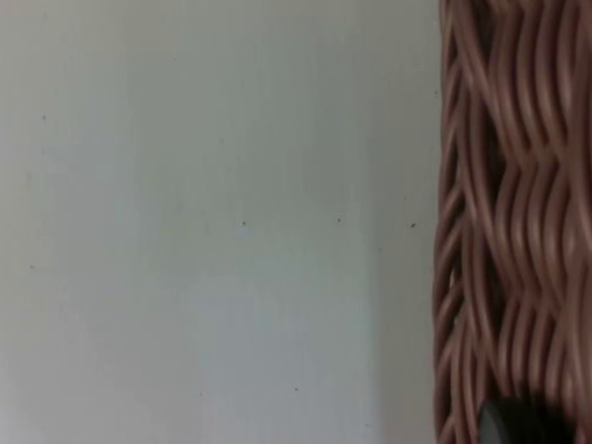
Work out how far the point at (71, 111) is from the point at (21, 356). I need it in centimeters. 7.4
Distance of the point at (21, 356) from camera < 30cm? Yes.
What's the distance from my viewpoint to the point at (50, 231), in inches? 8.4
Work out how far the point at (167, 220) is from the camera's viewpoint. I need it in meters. 0.226
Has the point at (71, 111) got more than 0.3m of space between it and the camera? No.
